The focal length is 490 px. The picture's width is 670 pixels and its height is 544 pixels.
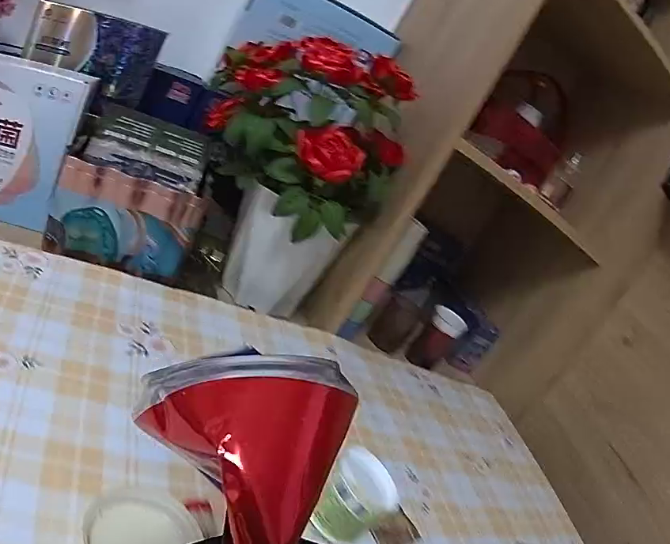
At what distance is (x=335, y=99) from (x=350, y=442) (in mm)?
407

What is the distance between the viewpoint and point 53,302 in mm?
467

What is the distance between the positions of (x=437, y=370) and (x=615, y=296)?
407mm

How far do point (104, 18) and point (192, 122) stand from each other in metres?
0.242

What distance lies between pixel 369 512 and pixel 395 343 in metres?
0.516

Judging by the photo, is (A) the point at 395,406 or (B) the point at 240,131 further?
(A) the point at 395,406

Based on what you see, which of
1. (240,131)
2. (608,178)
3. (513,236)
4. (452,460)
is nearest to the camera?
(240,131)

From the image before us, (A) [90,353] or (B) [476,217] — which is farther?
(B) [476,217]

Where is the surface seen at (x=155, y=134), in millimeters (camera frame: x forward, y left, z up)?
(705, 267, 224)

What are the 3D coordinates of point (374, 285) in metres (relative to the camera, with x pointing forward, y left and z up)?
(0.774, -0.063, -0.021)

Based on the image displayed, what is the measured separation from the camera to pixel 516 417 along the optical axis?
3.211 feet

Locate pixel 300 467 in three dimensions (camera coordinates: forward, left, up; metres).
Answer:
(0.087, 0.006, -0.037)

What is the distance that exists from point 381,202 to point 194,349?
356mm

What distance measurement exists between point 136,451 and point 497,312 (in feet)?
2.755

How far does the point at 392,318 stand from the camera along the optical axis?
34.13 inches

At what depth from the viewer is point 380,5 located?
87.5 cm

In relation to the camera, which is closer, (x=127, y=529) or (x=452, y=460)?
(x=127, y=529)

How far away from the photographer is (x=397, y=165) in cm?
69.7

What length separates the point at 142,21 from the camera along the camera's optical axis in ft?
2.523

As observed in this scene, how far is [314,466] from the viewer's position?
88mm

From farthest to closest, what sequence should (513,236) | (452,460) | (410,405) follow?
(513,236) → (410,405) → (452,460)

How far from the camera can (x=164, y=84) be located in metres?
0.749

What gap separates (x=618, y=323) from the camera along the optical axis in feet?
2.882
